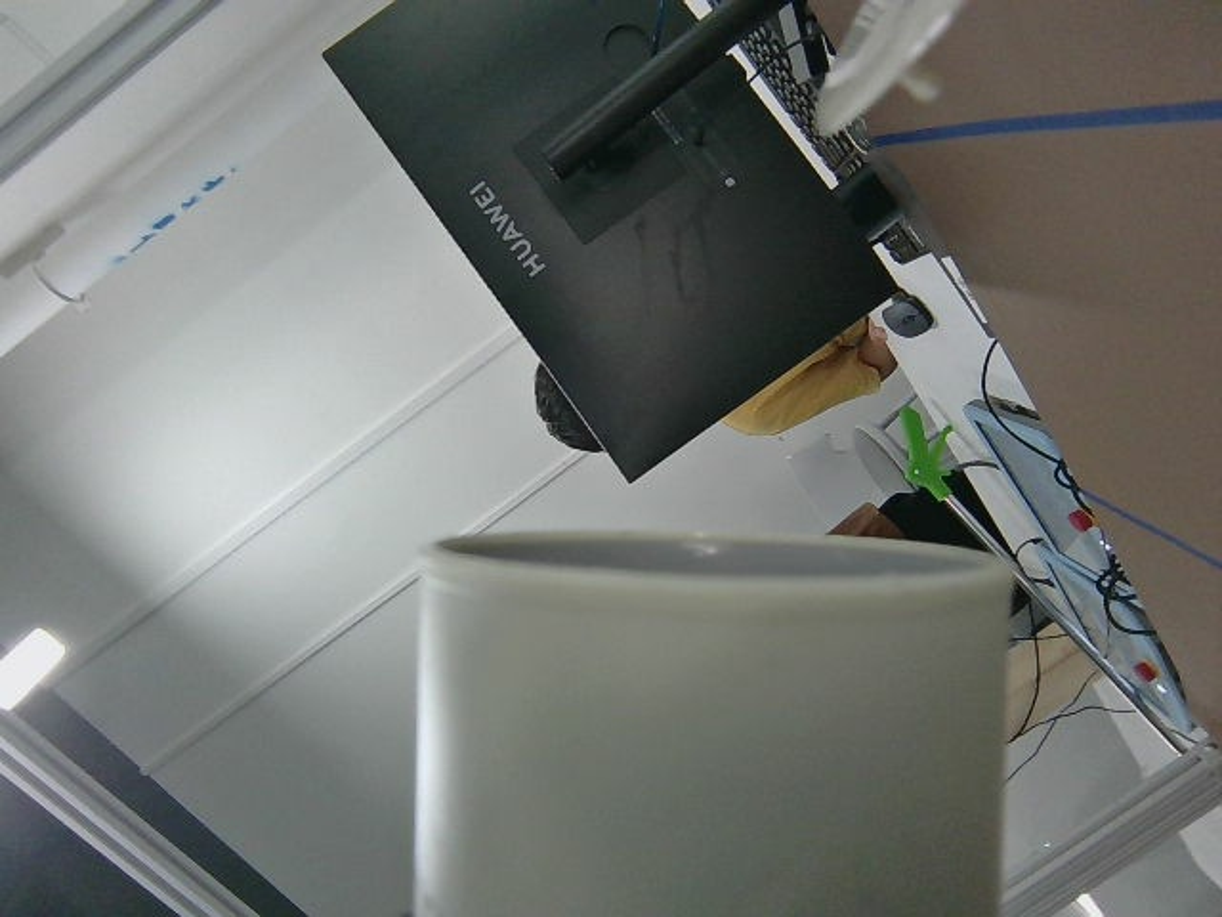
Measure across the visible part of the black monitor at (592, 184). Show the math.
Physical size: about 31.3 cm
Opposite edges: (477, 268), (743, 76)
Apparent size = sqrt((743 - 477)^2 + (268 - 76)^2) = 328 px
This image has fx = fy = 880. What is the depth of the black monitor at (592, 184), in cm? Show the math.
Depth = focal length * physical size / apparent size = 880 * 31.3 / 328 = 84.0 cm
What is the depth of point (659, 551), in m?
0.269
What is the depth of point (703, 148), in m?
0.840
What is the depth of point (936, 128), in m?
0.639
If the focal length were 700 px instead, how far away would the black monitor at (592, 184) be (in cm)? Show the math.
Depth = focal length * physical size / apparent size = 700 * 31.3 / 328 = 66.8 cm
